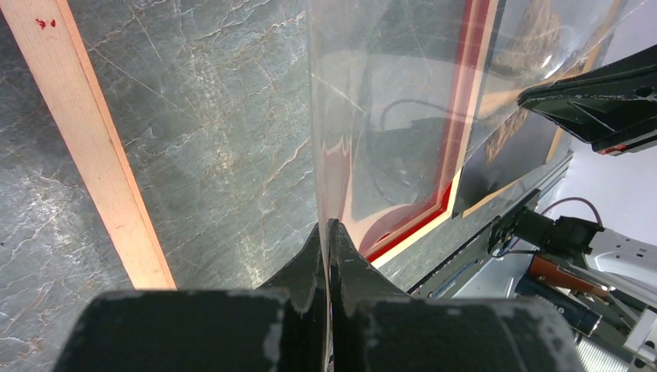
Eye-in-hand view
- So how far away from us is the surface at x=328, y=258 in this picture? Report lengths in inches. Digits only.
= 4.0
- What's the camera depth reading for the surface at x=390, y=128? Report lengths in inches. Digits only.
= 13.2
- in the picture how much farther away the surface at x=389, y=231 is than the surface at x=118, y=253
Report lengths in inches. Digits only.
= 7.9
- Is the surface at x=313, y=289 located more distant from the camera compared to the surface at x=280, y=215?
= No
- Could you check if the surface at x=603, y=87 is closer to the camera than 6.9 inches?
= No
